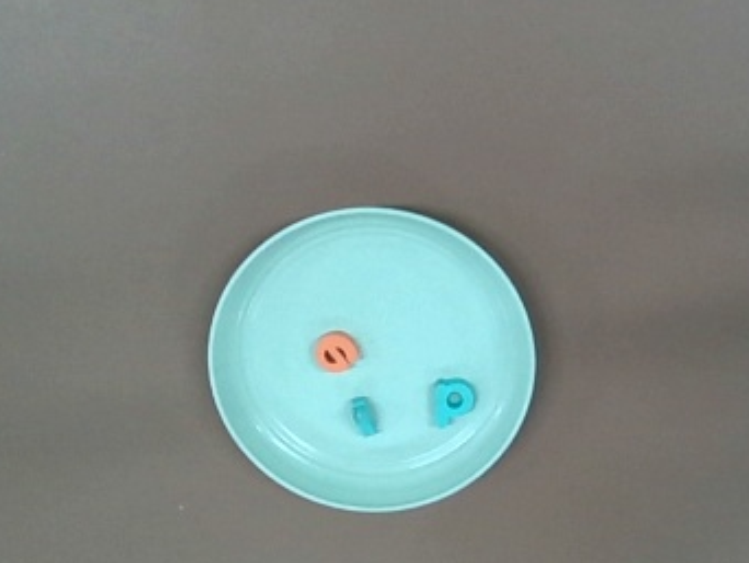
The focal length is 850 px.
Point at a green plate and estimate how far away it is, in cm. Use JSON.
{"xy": [268, 404], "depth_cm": 54.0}
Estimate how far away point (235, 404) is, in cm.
52.9
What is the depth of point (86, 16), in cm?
47.8
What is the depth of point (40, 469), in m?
0.563
